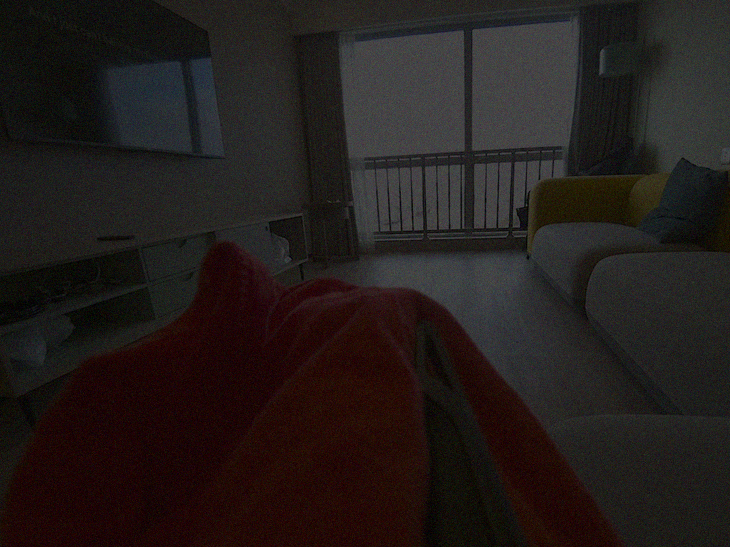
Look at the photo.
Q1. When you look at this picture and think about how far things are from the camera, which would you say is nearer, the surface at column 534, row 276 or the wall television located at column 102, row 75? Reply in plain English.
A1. Pretty sure it's the wall television located at column 102, row 75.

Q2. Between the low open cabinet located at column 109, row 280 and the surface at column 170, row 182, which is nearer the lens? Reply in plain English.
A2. It's the low open cabinet located at column 109, row 280.

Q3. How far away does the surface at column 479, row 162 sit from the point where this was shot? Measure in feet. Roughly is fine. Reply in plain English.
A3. It's roughly 11 feet from the lens.

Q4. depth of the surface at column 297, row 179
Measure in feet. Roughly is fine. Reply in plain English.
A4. Somewhere near 11 feet.

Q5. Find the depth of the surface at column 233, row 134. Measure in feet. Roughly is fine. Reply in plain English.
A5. About 8 feet from the camera.

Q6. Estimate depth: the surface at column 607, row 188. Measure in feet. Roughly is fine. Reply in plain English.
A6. About 7 feet.

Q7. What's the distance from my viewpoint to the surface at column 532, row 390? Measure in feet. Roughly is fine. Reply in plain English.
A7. I'd say 4 feet.

